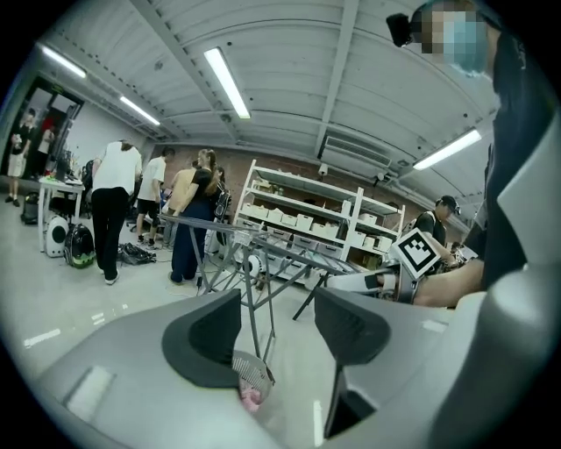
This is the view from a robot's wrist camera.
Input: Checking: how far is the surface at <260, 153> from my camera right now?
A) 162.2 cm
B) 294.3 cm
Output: B
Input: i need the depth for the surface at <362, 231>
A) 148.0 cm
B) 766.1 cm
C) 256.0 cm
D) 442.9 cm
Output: C
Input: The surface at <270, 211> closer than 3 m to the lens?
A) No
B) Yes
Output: B
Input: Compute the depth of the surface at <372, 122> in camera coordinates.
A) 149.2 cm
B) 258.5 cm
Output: A
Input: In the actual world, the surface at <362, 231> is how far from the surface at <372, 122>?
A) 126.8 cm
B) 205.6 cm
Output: B
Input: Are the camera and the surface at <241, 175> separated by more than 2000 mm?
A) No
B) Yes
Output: B
